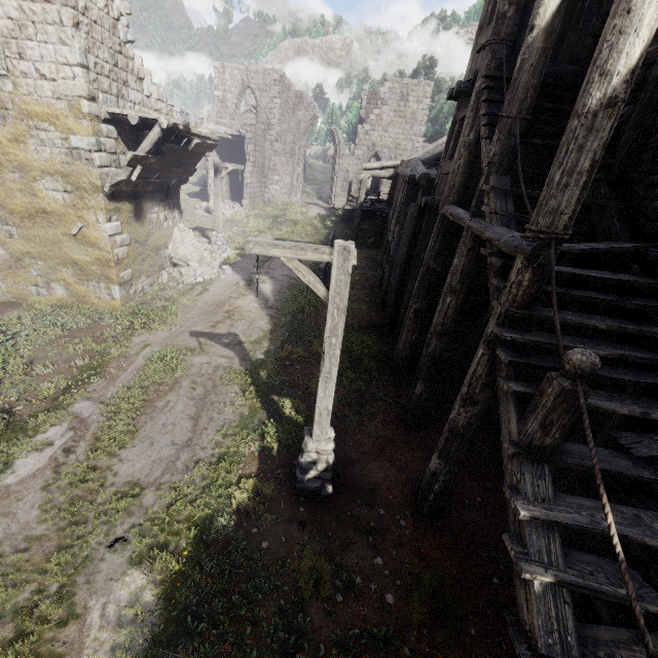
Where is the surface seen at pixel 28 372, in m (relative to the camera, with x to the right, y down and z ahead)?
(-8.13, 1.18, 8.89)

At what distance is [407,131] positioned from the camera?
30.0m

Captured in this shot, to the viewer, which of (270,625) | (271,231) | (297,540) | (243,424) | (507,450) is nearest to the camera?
(507,450)

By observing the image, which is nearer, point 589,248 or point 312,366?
point 589,248

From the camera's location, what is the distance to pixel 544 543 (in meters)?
3.19

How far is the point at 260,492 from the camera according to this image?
20.5 feet

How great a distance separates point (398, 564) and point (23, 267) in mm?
14424

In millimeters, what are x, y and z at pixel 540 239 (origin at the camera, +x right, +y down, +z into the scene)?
(2516, -1071, 3918)

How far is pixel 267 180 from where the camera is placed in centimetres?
3212

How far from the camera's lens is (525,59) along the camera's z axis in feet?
16.8

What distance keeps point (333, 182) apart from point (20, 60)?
84.6ft

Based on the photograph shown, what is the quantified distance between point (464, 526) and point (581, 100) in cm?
659

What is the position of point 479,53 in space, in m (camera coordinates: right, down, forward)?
(3.78, -6.90, 8.26)

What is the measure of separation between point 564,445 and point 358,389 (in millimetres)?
5908

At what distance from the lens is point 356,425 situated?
26.7ft

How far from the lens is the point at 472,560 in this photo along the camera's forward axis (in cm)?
552

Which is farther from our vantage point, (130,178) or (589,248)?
(130,178)

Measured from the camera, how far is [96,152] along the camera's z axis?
9930 millimetres

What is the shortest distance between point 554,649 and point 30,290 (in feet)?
52.2

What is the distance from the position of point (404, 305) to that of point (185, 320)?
25.8 ft

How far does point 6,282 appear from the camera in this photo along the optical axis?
38.0ft

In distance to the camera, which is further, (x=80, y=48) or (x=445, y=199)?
(x=80, y=48)

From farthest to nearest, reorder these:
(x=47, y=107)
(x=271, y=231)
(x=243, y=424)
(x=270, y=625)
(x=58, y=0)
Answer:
(x=271, y=231) → (x=47, y=107) → (x=58, y=0) → (x=243, y=424) → (x=270, y=625)
